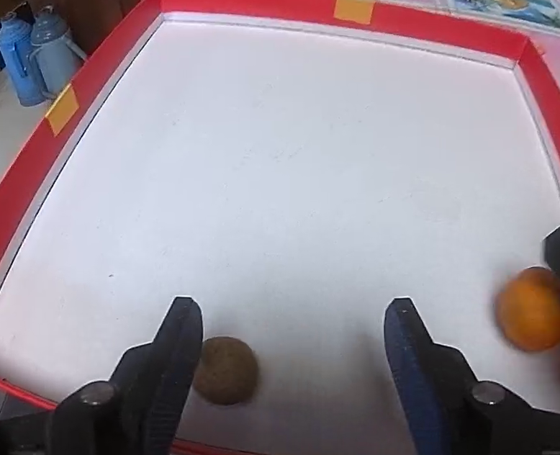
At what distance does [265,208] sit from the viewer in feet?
0.618

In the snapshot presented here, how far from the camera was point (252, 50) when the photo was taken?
0.862 ft

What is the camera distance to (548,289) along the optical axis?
0.449ft

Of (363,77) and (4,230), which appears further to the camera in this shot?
(363,77)

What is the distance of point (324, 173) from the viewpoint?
20.1 cm

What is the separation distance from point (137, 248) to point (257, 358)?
0.217ft

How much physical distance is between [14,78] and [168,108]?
5.150 ft

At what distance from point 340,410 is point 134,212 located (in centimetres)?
11.6

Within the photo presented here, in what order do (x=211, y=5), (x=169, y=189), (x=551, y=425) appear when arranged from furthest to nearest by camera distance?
1. (x=211, y=5)
2. (x=169, y=189)
3. (x=551, y=425)

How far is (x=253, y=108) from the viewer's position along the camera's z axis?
22.7 cm

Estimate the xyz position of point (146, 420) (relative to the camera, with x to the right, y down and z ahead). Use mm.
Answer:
(-25, 36, 75)

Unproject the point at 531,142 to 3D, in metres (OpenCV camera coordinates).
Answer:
(0.145, -0.047, 0.224)

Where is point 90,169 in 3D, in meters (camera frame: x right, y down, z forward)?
(-0.091, -0.026, 0.198)

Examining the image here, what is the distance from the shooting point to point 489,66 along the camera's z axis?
0.268 meters

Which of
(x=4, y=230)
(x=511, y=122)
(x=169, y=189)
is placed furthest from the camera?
(x=511, y=122)

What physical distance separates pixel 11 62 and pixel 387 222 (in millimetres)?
1651

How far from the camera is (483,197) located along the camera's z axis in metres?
0.197

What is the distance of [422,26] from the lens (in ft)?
0.860

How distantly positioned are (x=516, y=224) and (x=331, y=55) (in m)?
0.152

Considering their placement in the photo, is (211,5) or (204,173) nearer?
(204,173)

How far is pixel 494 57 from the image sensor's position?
265mm

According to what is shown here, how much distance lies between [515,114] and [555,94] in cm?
2.9
